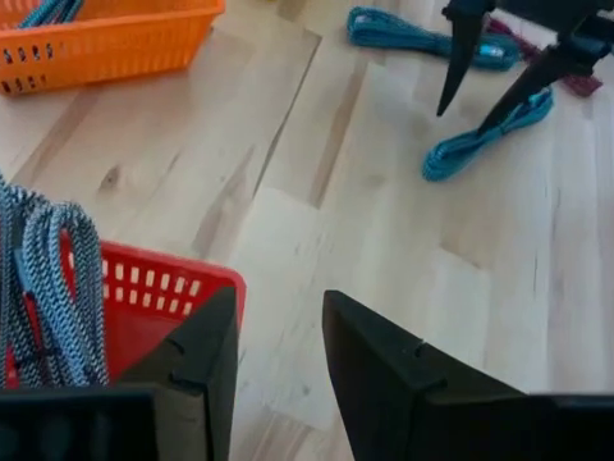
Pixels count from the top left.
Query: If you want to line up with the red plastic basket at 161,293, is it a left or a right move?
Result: It's left for the red plastic basket at 161,293.
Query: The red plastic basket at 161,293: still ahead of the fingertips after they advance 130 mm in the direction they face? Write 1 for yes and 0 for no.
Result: 0
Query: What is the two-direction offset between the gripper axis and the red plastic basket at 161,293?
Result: The gripper should go 53 mm to the left and 40 mm down.
